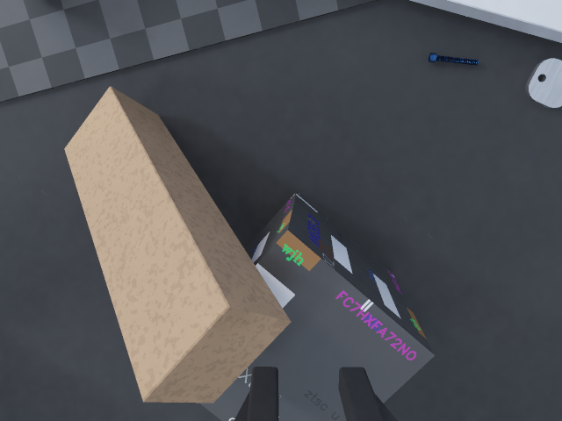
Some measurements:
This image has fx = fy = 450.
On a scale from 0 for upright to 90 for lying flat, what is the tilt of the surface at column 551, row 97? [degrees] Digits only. 90
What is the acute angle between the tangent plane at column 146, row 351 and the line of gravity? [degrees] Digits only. 44
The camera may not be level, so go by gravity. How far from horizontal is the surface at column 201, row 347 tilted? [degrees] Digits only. 44
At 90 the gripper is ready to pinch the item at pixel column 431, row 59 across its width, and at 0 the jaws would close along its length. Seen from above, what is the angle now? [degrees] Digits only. 6
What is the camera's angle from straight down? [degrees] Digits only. 12
